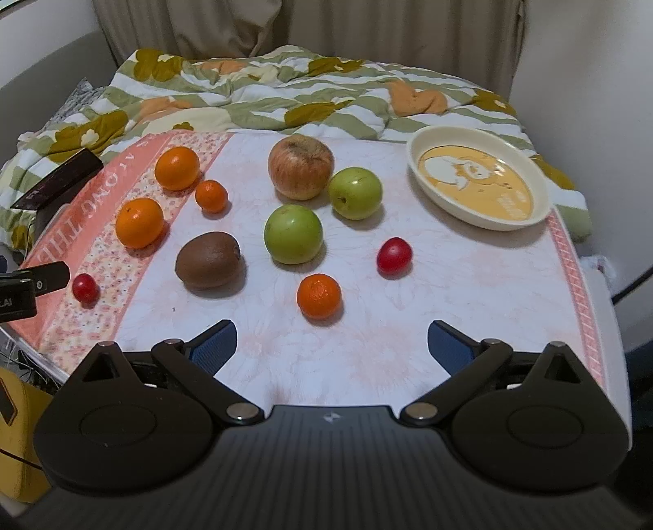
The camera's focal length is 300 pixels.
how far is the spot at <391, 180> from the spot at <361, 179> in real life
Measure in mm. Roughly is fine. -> approx. 85 mm
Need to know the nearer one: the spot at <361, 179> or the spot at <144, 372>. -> the spot at <144, 372>
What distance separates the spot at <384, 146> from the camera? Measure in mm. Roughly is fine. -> approx. 405 mm
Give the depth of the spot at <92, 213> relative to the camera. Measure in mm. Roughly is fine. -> approx. 326 mm
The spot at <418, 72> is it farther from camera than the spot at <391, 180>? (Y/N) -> Y
